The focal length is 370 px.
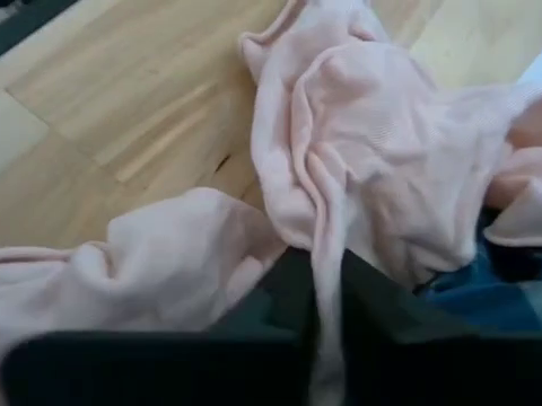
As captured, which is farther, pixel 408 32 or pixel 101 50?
pixel 408 32

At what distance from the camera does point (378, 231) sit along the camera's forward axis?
0.345ft

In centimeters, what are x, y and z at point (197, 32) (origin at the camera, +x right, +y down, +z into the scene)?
(-2.4, -5.6, 12.1)

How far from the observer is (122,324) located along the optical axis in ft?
0.286

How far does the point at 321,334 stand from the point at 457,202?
0.057 meters

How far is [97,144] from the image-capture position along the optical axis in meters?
0.103

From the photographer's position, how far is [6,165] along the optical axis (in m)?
0.094

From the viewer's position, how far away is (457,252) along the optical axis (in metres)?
0.100

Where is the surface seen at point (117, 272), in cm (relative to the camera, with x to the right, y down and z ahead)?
(-3.7, 1.7, 8.9)

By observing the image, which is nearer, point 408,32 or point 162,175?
point 162,175

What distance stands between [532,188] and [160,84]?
0.117 metres

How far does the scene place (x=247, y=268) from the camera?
105mm

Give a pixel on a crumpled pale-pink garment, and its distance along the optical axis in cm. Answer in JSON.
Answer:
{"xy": [372, 147], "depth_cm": 10.6}

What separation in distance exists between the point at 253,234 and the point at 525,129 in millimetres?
102

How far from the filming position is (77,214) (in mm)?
98

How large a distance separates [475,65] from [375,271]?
14.1cm

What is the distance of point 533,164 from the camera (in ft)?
0.385
